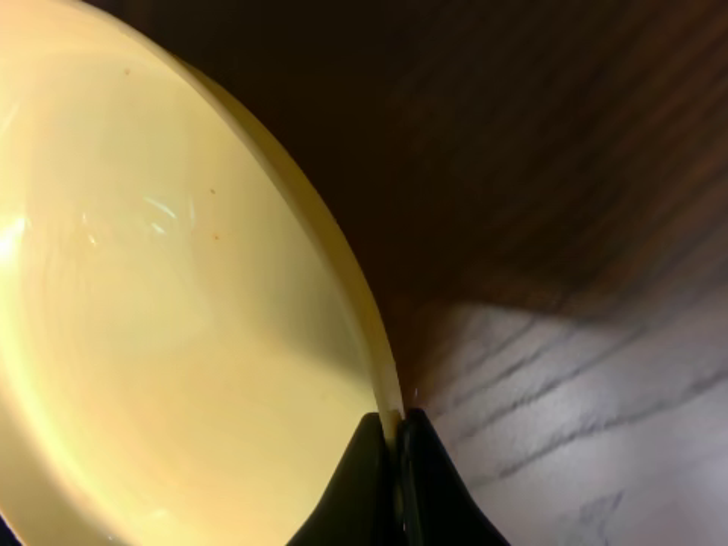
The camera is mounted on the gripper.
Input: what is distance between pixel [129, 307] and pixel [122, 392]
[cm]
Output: It comes to 3.1 centimeters.
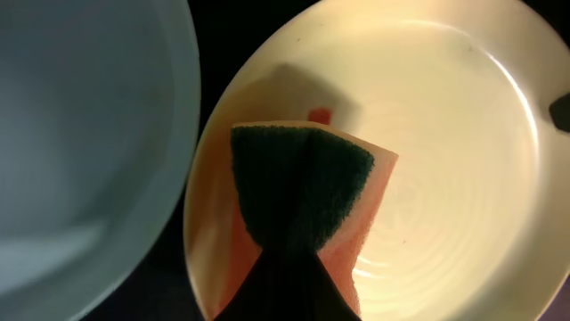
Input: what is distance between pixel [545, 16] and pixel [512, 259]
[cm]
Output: It comes to 12.2 centimeters.
